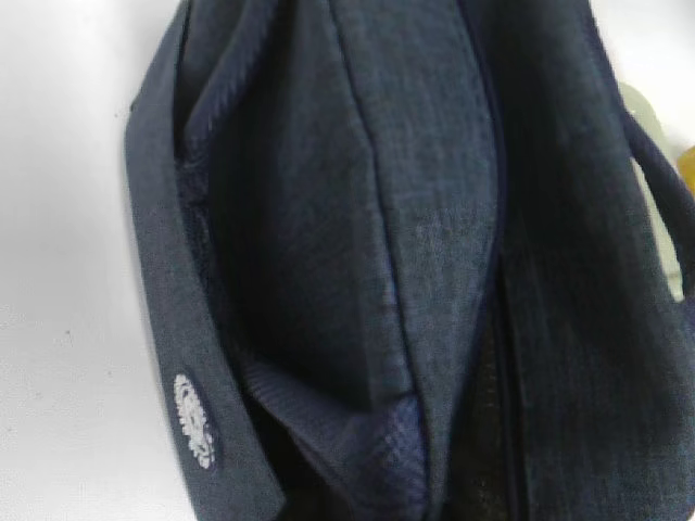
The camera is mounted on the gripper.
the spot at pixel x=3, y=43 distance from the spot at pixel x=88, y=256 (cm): 12.6
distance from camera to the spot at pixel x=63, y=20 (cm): 30.0
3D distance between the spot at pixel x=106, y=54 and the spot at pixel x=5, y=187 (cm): 9.0
